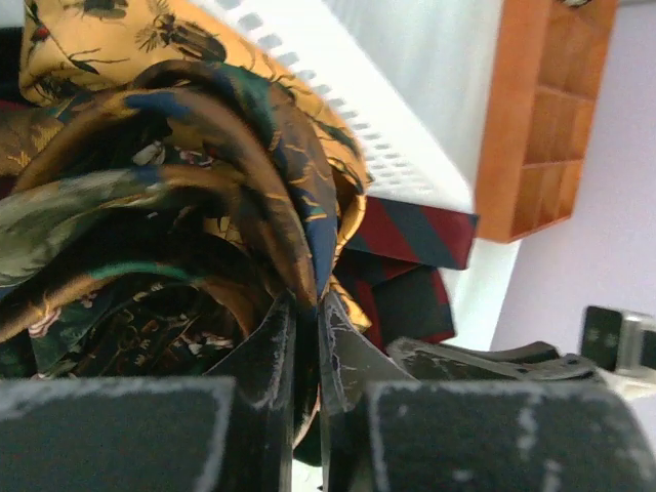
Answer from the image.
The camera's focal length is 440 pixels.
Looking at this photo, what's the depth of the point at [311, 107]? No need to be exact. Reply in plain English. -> 187 mm or so.
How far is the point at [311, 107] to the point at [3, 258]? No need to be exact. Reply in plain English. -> Close to 125 mm.
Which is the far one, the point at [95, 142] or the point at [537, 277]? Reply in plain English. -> That's the point at [537, 277].
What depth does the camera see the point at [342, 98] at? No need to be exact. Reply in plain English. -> 188 mm.
